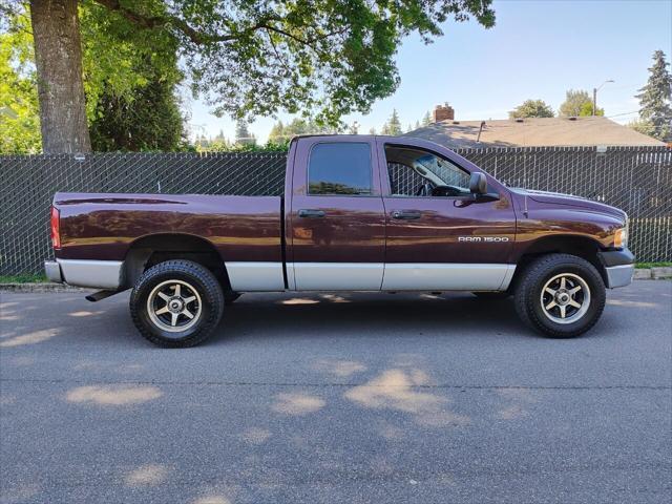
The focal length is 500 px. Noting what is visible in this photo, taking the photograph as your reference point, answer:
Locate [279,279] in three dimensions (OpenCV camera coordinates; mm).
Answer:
(-581, 288, 5184)

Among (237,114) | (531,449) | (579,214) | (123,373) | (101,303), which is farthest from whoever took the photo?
(237,114)

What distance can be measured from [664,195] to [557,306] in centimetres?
567

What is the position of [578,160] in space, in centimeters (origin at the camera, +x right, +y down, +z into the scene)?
(452, -171, 936)

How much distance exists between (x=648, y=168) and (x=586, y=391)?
706cm

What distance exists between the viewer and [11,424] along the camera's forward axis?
3453mm

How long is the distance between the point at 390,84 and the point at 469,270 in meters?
9.02

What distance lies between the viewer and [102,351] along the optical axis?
197 inches

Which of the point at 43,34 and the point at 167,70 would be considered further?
the point at 167,70

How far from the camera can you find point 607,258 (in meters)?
5.30

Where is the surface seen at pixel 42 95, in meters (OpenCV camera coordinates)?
(-5.54, -2.96, 9.47)

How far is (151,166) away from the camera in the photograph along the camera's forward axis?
29.9 ft

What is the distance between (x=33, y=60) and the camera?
1791 centimetres

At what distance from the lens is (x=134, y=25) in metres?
11.4

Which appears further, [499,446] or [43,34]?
[43,34]

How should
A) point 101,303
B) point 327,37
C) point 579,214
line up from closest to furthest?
point 579,214, point 101,303, point 327,37

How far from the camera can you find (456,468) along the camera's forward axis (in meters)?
2.86

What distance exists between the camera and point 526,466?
2869 mm

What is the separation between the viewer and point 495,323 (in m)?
5.84

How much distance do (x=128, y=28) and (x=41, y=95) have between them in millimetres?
2950

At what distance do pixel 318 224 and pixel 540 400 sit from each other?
255 cm

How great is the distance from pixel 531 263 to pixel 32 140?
22.6 meters

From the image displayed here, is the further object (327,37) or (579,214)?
(327,37)
